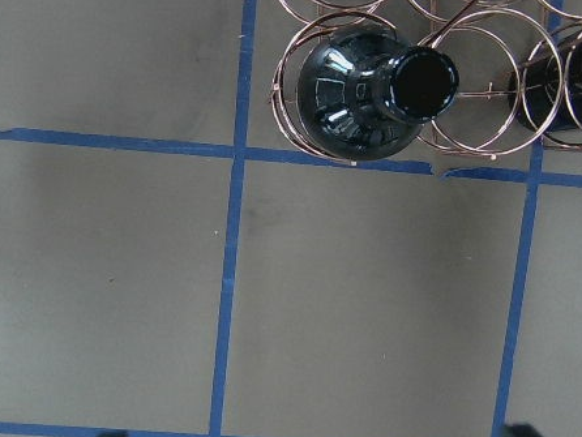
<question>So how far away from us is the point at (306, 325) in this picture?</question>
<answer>492 mm</answer>
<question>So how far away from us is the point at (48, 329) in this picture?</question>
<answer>477 mm</answer>
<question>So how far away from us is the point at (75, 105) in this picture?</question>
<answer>455 mm</answer>
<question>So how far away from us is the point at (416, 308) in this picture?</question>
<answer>498 mm</answer>
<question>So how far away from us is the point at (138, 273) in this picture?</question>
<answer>476 mm</answer>
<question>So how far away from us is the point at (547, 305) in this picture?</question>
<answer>506 mm</answer>
